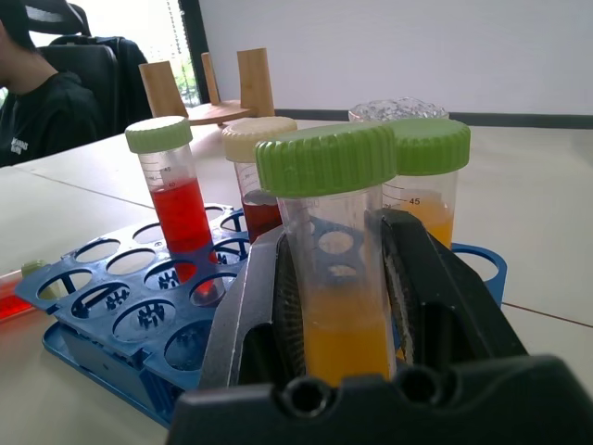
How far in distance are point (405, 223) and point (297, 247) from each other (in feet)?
0.091

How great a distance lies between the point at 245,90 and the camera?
2.018ft

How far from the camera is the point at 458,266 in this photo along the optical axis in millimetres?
74

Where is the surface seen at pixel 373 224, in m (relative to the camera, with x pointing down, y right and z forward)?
(0.001, 0.020, 0.089)

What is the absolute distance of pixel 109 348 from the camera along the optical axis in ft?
0.524

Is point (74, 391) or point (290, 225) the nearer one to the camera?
point (290, 225)

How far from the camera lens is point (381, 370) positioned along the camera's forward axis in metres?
0.104

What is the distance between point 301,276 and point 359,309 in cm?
1.7

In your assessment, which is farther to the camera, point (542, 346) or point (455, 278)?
point (542, 346)

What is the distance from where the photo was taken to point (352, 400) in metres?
0.058

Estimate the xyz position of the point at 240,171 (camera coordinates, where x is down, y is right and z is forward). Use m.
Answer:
(-0.024, -0.024, 0.176)

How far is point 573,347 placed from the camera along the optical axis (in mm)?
196

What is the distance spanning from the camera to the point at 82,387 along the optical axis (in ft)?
0.652

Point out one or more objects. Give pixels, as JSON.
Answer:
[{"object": "yellow tube", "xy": [342, 279]}]

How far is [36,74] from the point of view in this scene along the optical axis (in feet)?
2.891

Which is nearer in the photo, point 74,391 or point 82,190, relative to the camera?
point 74,391

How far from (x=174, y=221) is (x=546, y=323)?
229mm

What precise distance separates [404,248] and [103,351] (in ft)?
0.499
